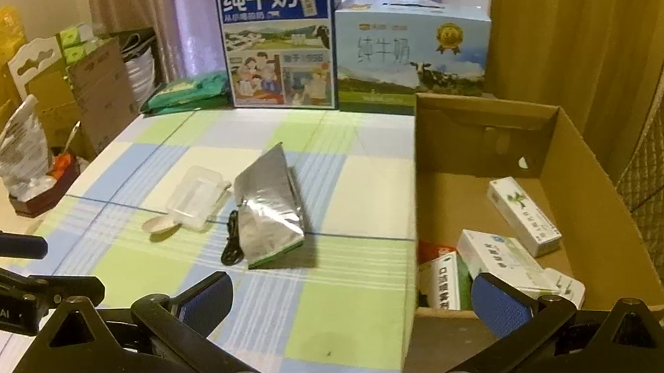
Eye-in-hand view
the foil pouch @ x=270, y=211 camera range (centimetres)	43.1
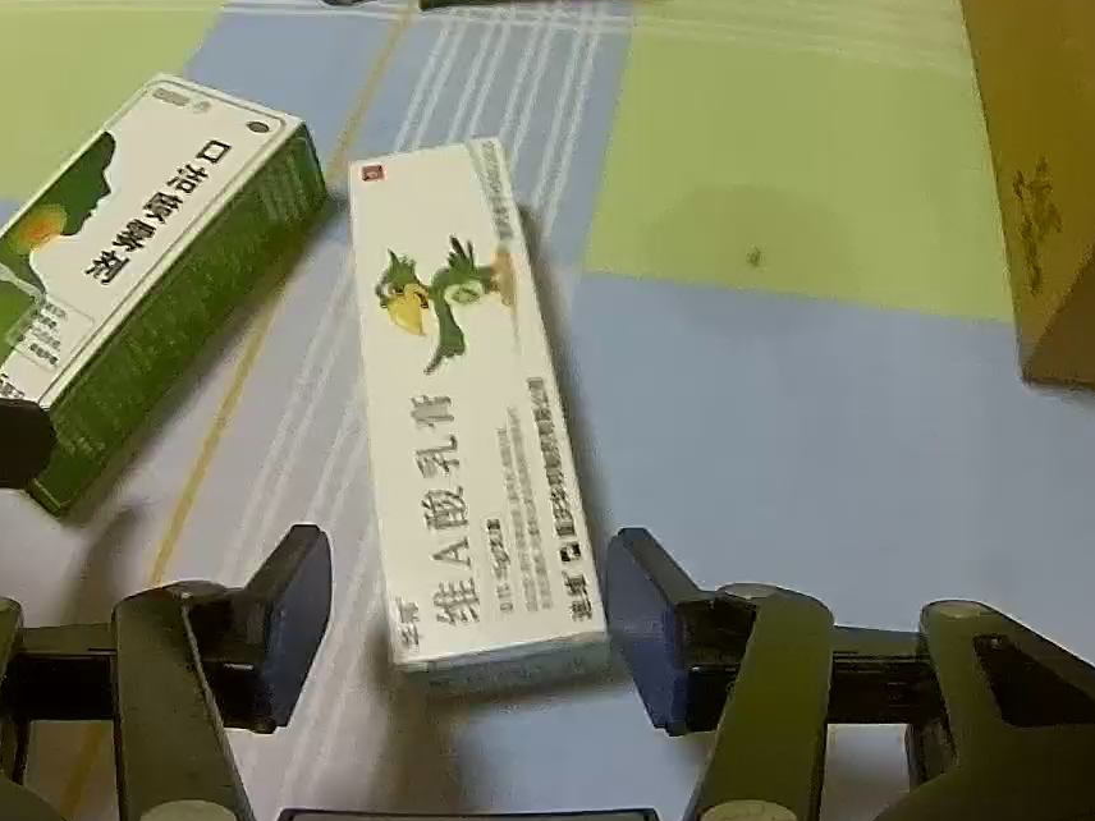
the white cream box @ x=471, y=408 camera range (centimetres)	16.7
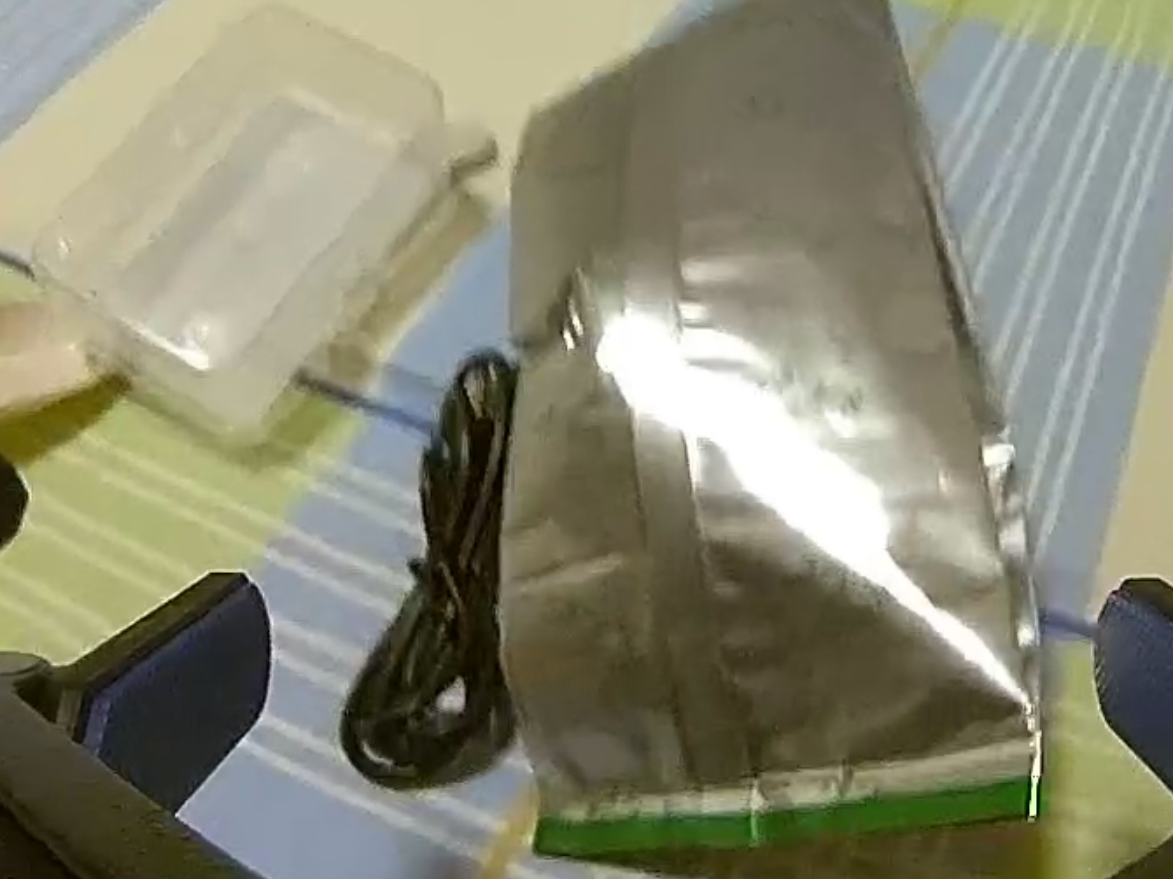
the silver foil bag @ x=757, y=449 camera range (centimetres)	19.5
